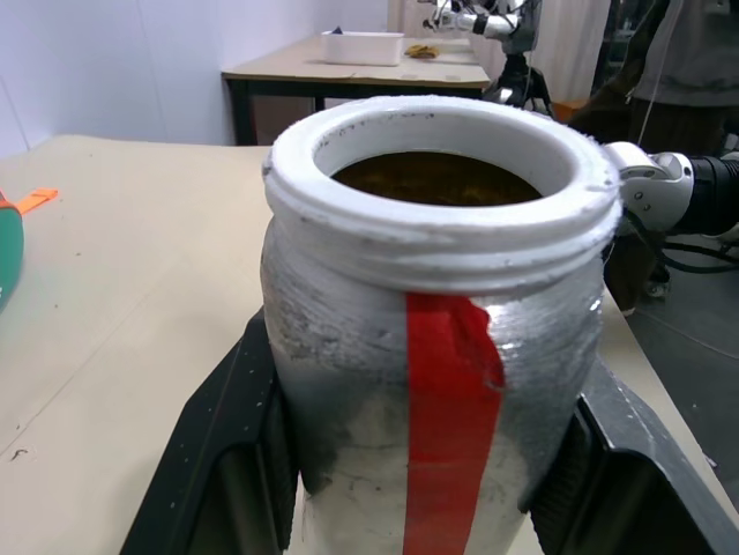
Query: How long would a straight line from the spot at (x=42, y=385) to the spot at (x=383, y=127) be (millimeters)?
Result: About 319 millimeters.
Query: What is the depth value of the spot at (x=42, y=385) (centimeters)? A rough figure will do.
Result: Roughly 29 centimeters.
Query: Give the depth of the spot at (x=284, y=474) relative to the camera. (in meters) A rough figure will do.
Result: It's about 0.07 meters away.
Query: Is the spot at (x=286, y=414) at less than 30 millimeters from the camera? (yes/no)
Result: No.
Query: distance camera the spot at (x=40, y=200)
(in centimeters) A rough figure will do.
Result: I'd estimate 52 centimeters.
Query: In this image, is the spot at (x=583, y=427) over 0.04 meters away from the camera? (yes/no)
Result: Yes.
